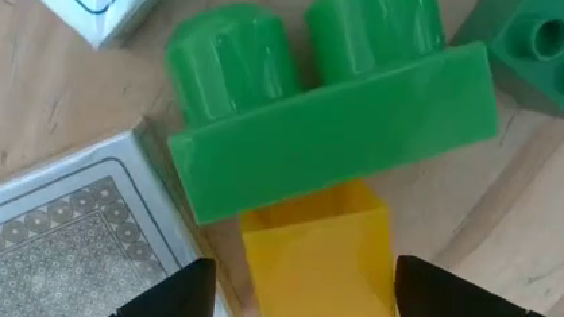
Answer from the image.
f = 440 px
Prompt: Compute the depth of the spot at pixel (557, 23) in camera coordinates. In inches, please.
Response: 3.5

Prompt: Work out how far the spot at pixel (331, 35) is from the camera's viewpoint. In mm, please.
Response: 80

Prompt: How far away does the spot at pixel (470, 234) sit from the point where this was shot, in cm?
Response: 12.4

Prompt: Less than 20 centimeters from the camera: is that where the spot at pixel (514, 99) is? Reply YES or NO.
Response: YES

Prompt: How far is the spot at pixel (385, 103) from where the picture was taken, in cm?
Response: 7.7

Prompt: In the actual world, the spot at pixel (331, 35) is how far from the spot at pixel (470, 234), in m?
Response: 0.076

